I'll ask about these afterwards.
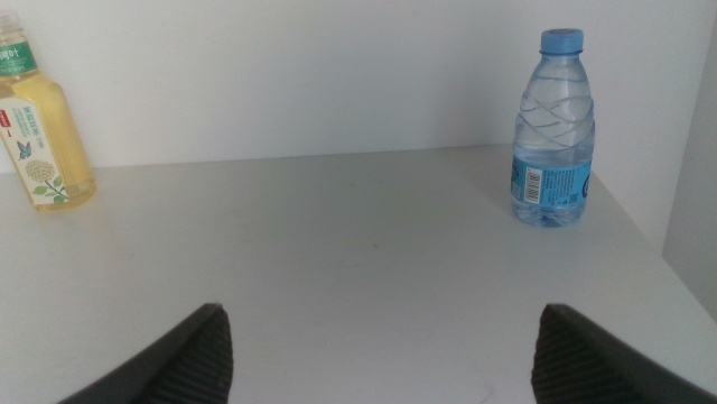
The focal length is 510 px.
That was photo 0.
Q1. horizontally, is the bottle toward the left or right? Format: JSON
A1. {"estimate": "right"}

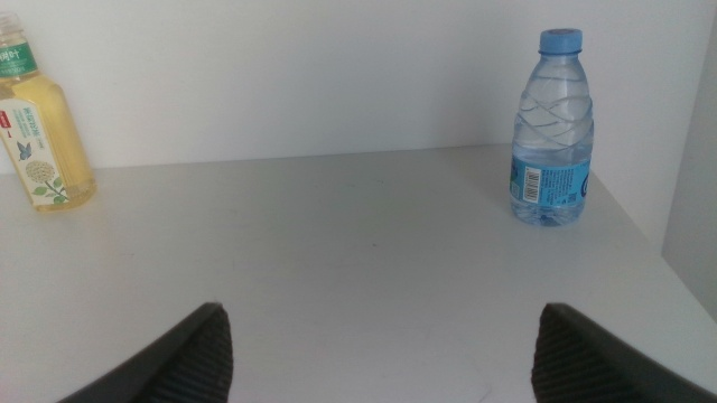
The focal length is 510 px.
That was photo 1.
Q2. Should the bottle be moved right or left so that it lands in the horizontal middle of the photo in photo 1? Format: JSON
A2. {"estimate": "left"}

